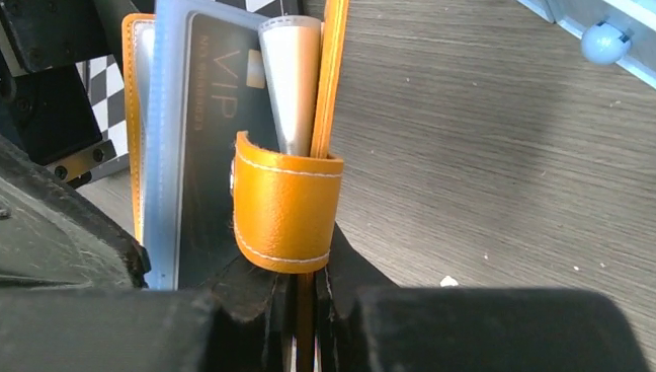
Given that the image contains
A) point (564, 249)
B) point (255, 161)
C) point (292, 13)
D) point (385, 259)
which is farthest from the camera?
point (292, 13)

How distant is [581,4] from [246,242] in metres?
0.186

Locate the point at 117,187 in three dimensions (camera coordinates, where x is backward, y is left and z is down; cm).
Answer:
(-47.4, 23.3, 0.1)

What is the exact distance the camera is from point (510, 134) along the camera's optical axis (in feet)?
0.826

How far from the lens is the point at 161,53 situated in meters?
0.108

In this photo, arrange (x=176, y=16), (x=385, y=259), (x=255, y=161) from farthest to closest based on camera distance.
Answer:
(x=385, y=259), (x=176, y=16), (x=255, y=161)

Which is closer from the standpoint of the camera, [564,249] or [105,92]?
[564,249]

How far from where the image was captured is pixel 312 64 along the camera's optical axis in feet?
0.288

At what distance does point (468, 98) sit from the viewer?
0.266 meters

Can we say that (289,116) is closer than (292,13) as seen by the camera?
Yes

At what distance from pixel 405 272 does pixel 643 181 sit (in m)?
0.135

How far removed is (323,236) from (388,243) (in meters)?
0.208

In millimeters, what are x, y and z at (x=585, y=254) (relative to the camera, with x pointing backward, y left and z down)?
(-227, -131, 35)

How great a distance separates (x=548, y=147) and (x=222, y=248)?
0.637ft

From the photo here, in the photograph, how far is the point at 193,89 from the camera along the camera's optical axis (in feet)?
0.365

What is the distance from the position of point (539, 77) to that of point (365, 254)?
15.1cm

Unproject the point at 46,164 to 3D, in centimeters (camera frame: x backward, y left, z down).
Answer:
(-17.1, 11.4, -0.9)

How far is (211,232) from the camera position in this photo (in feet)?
0.391

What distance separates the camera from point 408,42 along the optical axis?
292mm

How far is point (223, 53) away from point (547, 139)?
0.196m

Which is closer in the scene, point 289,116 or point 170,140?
point 289,116

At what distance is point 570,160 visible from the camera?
0.234 meters

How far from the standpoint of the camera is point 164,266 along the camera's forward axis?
11.5 cm
